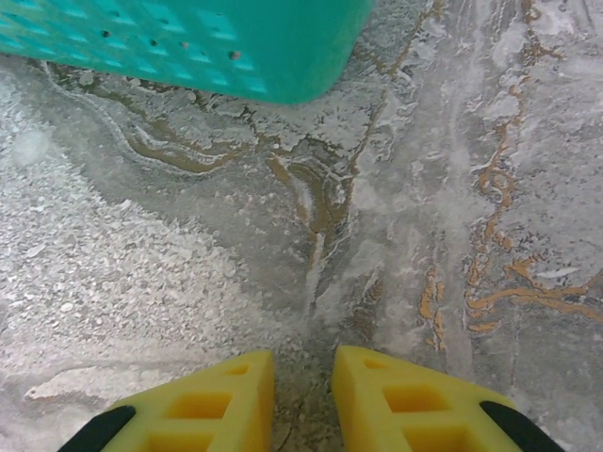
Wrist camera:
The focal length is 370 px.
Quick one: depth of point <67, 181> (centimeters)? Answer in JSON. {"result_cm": 11.2}
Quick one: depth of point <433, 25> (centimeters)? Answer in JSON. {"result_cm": 11.7}
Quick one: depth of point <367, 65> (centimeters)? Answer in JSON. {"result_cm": 11.5}
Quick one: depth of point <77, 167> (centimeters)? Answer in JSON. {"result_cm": 11.3}
